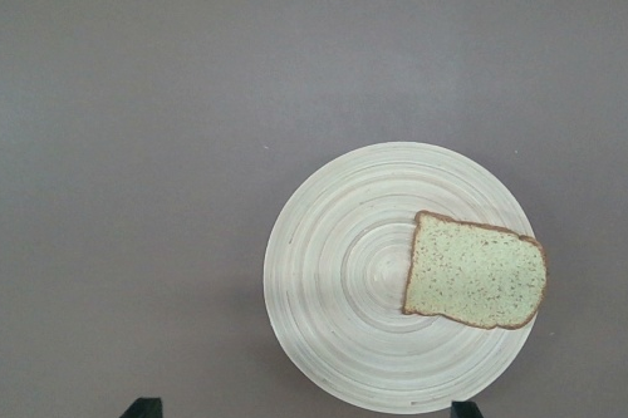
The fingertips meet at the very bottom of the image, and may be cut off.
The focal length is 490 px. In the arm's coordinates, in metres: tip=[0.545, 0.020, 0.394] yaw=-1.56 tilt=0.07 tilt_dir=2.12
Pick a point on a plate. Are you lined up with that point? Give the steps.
Plate: at (335, 284)
Where the gripper would land: (350, 239)
Gap right in the picture ≈ -0.017 m
Gap up in the picture ≈ -0.050 m
Picture right, in the arm's axes = (cos(yaw), sin(yaw)) = (cos(-1.56), sin(-1.56)) = (0.011, -1.000)
Picture up, in the arm's axes = (-sin(yaw), cos(yaw)) = (1.000, 0.011)
Move = gap right · picture right + gap up · picture up = -0.017 · (0.011, -1.000) + (-0.050) · (1.000, 0.011) = (-0.050, 0.016) m
Target = tip + move = (0.545, 0.020) + (-0.050, 0.016) = (0.495, 0.036) m
Length of the move = √((-0.050)² + 0.016²) = 0.052 m
Lined up (within 0.02 m)? 0.052 ≥ 0.02, so no
